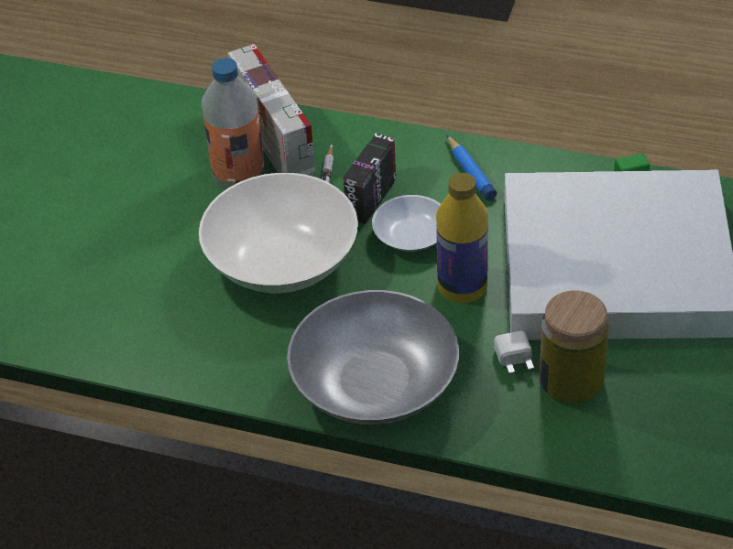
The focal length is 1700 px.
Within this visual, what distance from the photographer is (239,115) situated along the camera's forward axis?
6.654ft

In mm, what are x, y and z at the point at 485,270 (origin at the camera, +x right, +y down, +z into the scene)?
(136, -5, 1951)

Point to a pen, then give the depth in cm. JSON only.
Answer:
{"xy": [328, 166], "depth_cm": 212.4}

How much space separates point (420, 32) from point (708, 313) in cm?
167.5

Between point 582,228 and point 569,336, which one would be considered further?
point 582,228

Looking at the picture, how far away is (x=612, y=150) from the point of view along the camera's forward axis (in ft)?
10.438

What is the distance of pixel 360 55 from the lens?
340.7cm

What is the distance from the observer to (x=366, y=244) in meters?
2.041

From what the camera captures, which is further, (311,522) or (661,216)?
(661,216)

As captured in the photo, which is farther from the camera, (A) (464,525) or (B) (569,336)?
(B) (569,336)

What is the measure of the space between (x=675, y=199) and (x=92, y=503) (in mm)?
775

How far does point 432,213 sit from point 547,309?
30.0cm

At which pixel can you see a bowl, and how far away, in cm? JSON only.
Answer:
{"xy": [407, 222], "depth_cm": 205.8}

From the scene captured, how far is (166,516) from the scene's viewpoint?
5.515 ft

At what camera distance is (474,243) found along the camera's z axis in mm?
1902

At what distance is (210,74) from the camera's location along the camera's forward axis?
11.110 ft

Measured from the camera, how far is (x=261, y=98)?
209.3 cm

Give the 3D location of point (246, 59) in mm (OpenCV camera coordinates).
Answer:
(-151, -273, 2147)

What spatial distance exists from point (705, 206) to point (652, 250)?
9.8 cm
